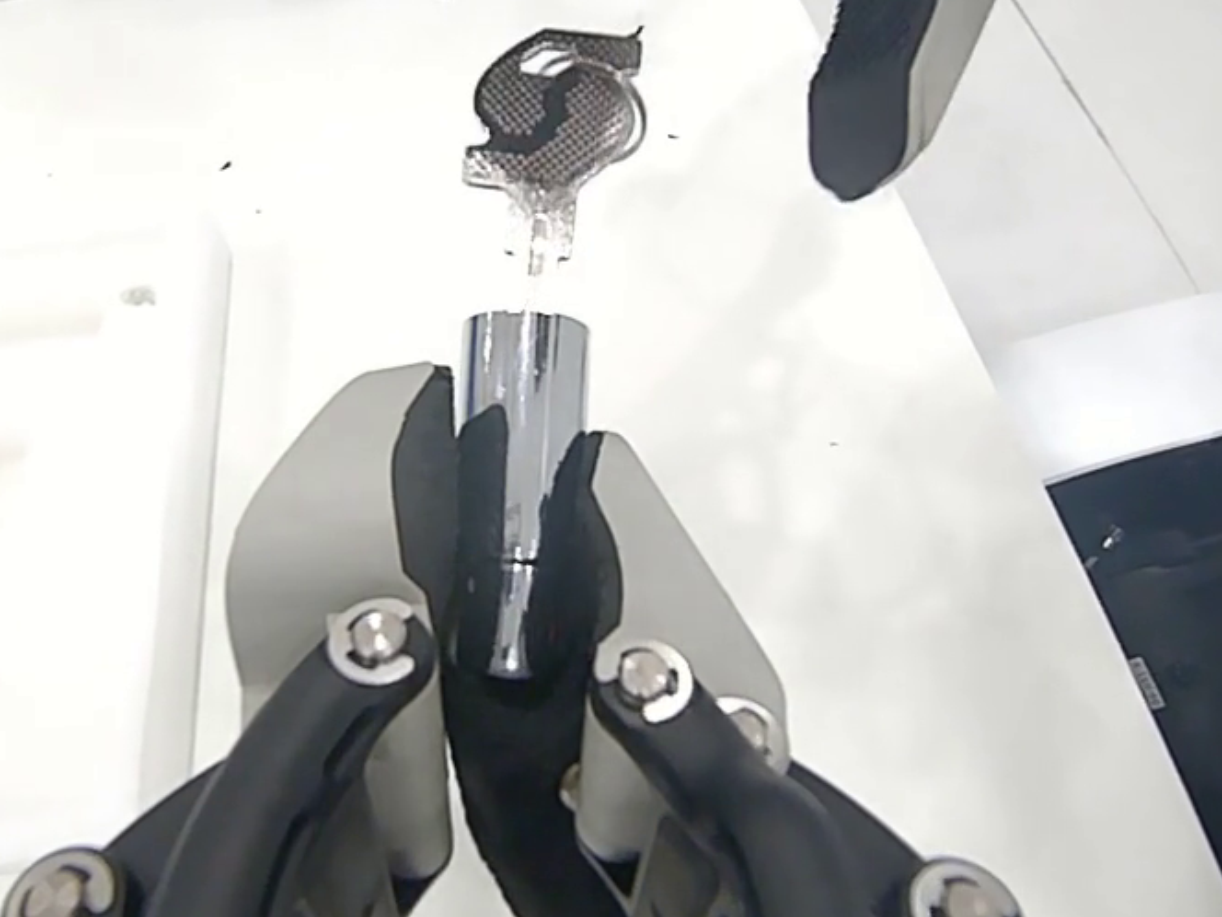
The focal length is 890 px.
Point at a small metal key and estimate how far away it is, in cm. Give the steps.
Location: (560, 109)
Edges: (549, 264), (560, 31)
Size in pixels = √((560 - 549)² + (264 - 31)²) = 233 px
Physical size ≈ 3.4 cm
Distance from the camera = focal length × physical size / size in pixels = 890 × 3.4 / 233 = 13.0 cm
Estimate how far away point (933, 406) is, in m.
0.406
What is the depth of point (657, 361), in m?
0.426
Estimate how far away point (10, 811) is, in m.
0.316
